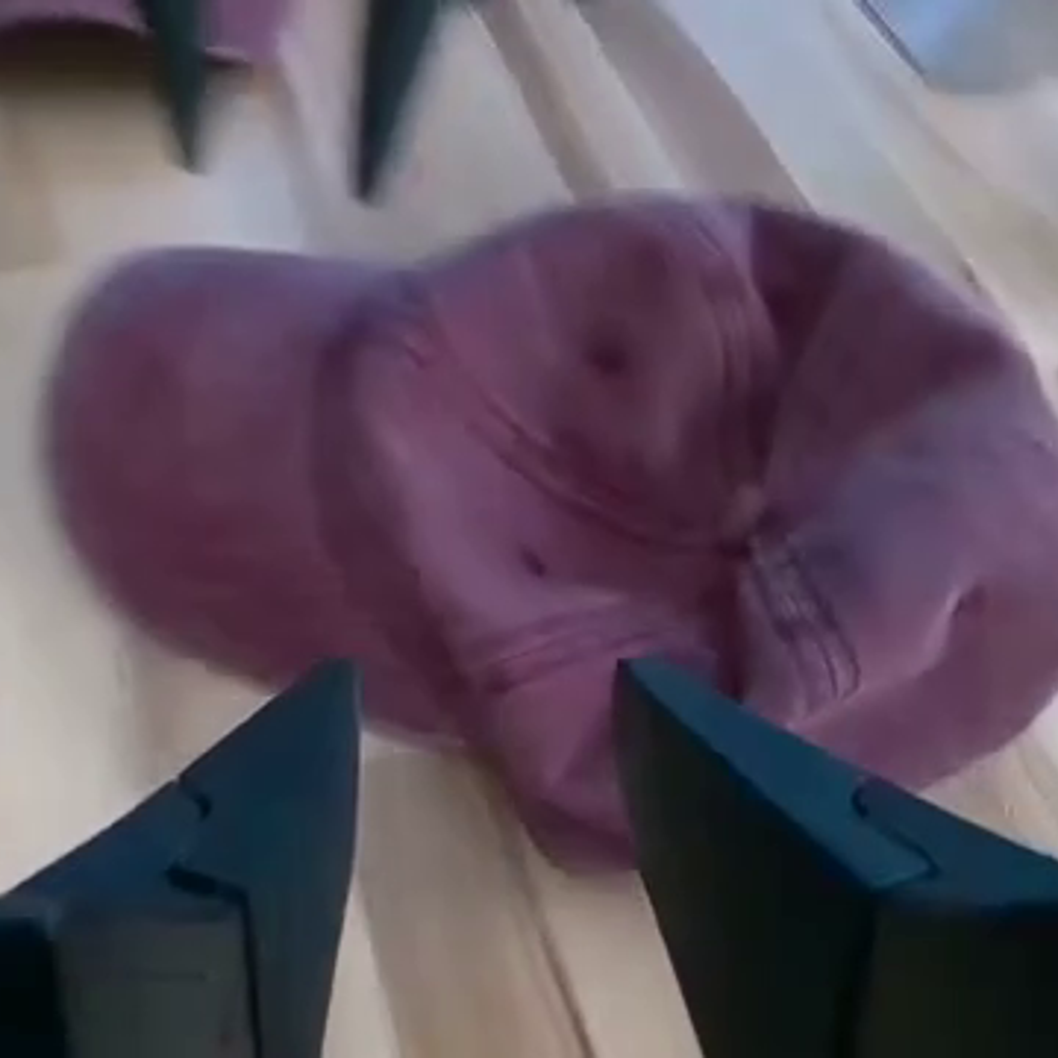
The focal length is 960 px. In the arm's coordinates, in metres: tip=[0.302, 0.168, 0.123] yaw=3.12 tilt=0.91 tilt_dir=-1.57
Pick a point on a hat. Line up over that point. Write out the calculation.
Hat: pixel (659, 430)
Going straight down, the gripper lands at: (461, 908)
Offset right in the image ≈ 0.054 m
Offset up in the image ≈ 0.111 m
Image right, in the arm's axes = (cos(yaw), sin(yaw)) = (cos(3.12), sin(3.12)) = (-1.000, 0.022)
Image up, in the arm's axes = (-sin(yaw), cos(yaw)) = (-0.022, -1.000)
Move = offset right × image right + offset up × image up = 0.054 × (-1.000, 0.022) + 0.111 × (-0.022, -1.000) = (-0.056, -0.110) m
Goal = tip + move = (0.302, 0.168) + (-0.056, -0.110) = (0.246, 0.058) m
Distance to move = √((-0.056)² + (-0.110)²) = 0.123 m
Lined up already (within 0.02 m)? 0.123 ≥ 0.02, so no
